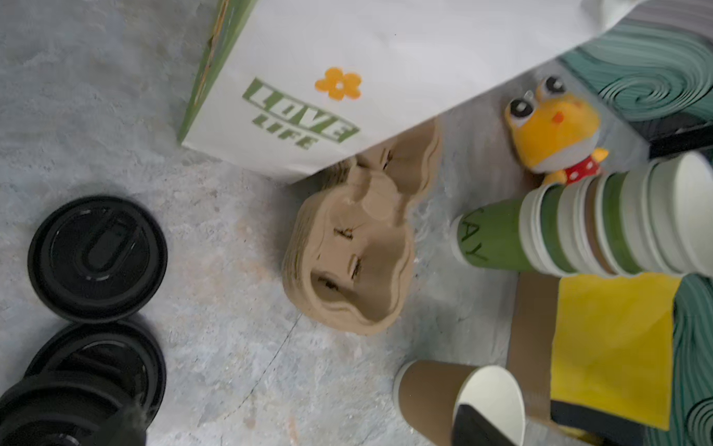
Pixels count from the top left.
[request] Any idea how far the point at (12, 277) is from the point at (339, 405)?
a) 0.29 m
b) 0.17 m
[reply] a
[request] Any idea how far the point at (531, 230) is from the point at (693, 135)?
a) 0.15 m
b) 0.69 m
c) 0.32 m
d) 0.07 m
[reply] b
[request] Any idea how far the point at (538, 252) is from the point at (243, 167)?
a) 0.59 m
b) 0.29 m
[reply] b
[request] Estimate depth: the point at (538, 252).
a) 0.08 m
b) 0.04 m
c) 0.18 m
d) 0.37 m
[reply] d
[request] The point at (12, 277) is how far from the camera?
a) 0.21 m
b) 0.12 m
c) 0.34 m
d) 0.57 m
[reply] a
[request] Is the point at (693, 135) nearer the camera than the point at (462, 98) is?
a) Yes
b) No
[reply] b
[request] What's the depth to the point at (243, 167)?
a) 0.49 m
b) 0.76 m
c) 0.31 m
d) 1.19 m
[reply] c
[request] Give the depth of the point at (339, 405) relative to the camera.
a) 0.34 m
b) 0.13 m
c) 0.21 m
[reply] a
